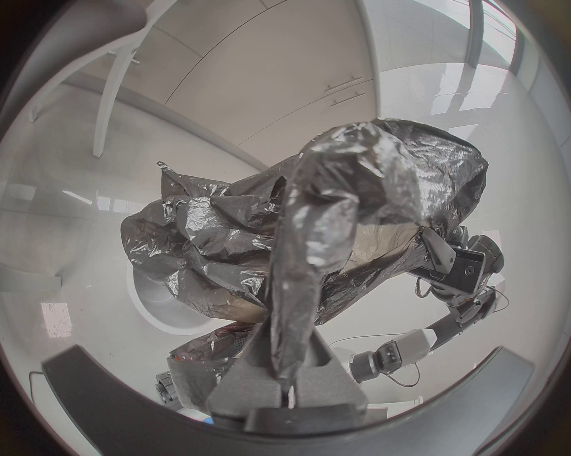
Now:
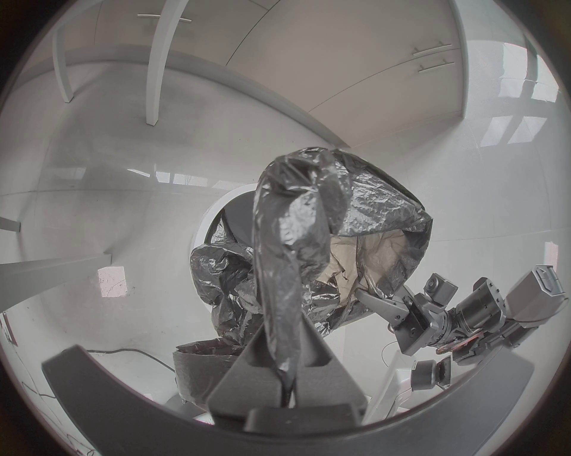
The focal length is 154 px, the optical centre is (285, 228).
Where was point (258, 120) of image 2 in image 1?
[193, 152]
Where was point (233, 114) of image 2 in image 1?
[170, 147]
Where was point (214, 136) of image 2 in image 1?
[151, 168]
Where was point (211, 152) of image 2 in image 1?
[148, 183]
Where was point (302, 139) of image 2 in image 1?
[235, 169]
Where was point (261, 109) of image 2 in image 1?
[196, 142]
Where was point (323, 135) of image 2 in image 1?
[255, 164]
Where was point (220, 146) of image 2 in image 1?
[156, 177]
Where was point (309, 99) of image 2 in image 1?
[238, 134]
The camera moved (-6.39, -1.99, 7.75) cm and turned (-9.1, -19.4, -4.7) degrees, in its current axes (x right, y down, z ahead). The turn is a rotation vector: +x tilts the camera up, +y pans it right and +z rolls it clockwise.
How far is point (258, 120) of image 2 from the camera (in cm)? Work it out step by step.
Same point in image 1: (193, 152)
Lens distortion: too large to triangulate
Depth by eye ≈ 53.4 cm
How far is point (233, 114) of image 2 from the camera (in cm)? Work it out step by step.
Same point in image 1: (170, 147)
Lens distortion: too large to triangulate
Depth by eye ≈ 46.1 cm
